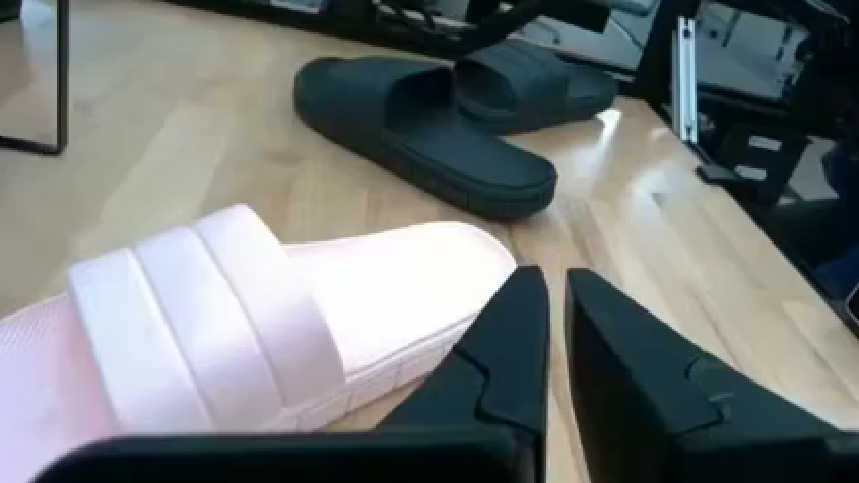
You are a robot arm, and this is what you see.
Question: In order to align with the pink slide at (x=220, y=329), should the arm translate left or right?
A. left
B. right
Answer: A

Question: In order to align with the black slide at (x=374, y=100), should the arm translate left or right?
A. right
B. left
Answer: B

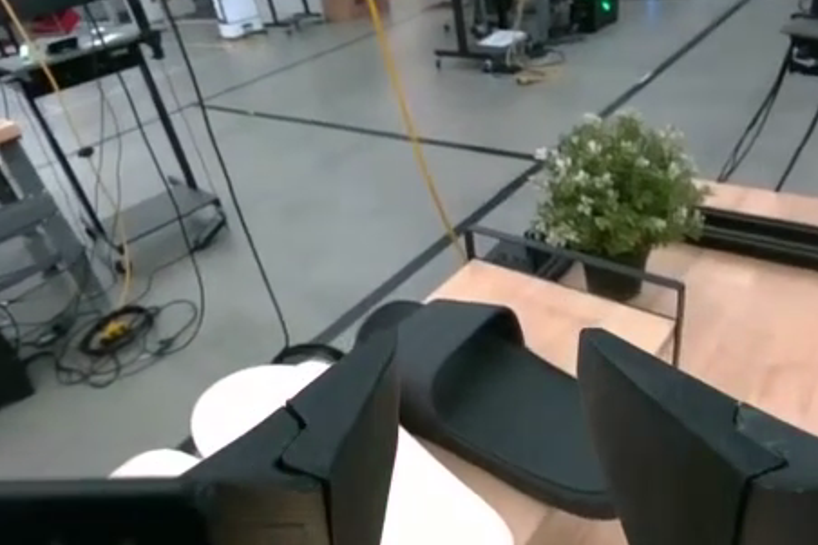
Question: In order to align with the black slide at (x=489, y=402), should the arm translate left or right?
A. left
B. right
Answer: B

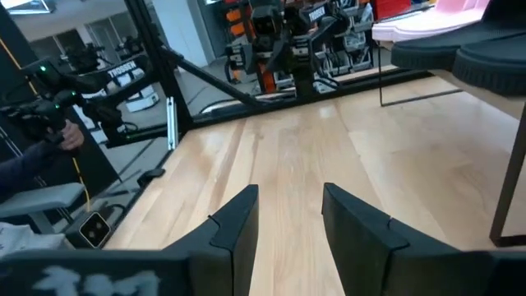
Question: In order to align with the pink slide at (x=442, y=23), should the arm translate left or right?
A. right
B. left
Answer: A

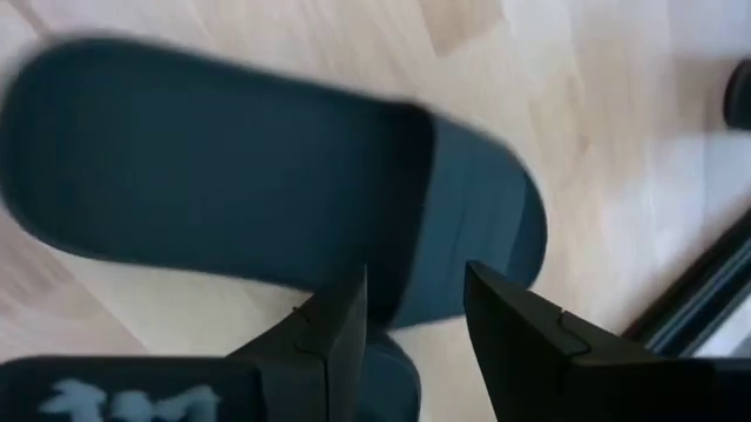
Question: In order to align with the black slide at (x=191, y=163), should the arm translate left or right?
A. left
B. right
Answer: A

